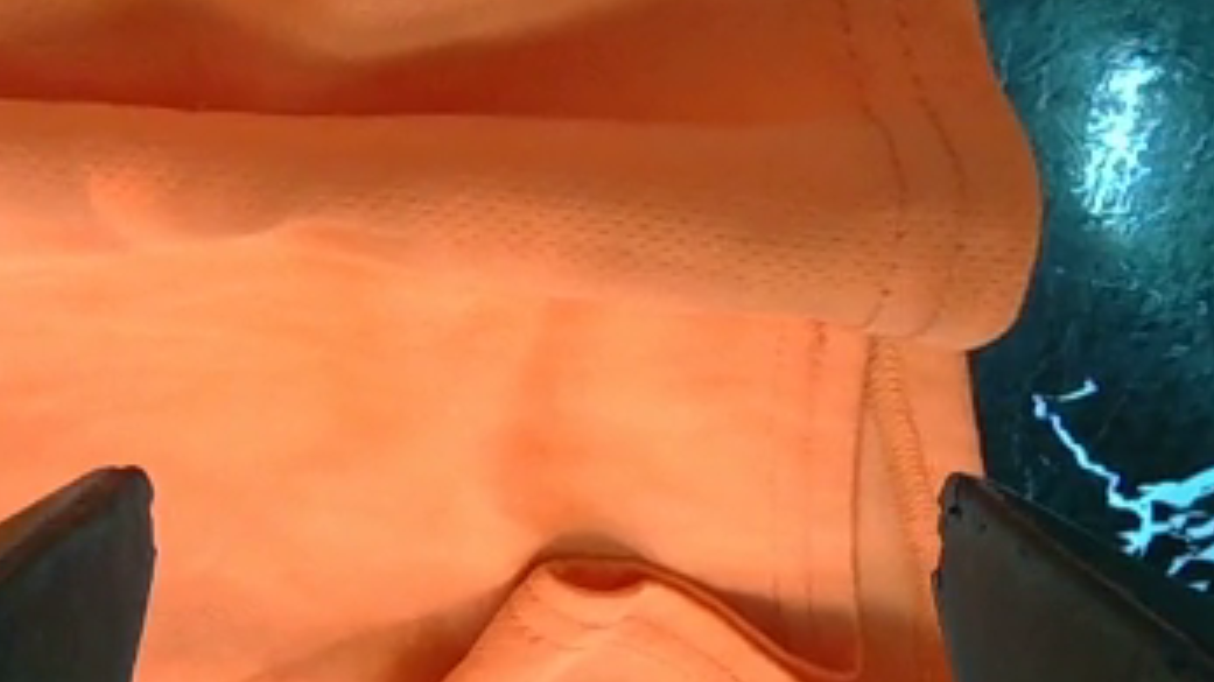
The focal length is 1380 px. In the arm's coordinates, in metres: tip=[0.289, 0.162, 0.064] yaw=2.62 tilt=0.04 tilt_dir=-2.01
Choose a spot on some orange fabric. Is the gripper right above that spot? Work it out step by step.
Orange fabric: at (355, 64)
Spot straight below the gripper: (539, 155)
Gap right in the image ≈ -0.021 m
Gap up in the image ≈ 0.032 m
Image right, in the arm's axes = (cos(yaw), sin(yaw)) = (cos(2.62), sin(2.62)) = (-0.867, 0.498)
Image up, in the arm's axes = (-sin(yaw), cos(yaw)) = (-0.498, -0.867)
Move = gap right × image right + gap up × image up = -0.021 × (-0.867, 0.498) + 0.032 × (-0.498, -0.867) = (0.002, -0.038) m
Target = tip + move = (0.289, 0.162) + (0.002, -0.038) = (0.291, 0.124) m
Distance to move = √(0.002² + (-0.038)²) = 0.038 m
Lined up (within 0.02 m)? 0.038 ≥ 0.02, so no
